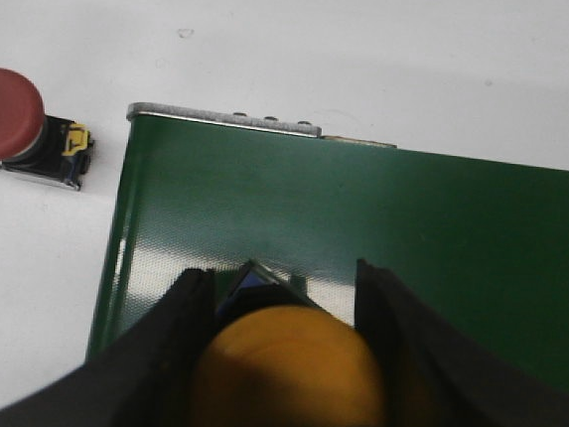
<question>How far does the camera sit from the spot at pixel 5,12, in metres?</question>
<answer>0.272 m from the camera.</answer>
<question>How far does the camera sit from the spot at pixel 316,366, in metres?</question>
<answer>0.100 m from the camera.</answer>
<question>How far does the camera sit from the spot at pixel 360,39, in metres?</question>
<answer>0.290 m from the camera.</answer>
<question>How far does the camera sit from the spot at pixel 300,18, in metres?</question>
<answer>0.289 m from the camera.</answer>
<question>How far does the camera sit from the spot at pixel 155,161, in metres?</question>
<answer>0.196 m from the camera.</answer>
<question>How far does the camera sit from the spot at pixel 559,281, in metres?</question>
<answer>0.203 m from the camera.</answer>
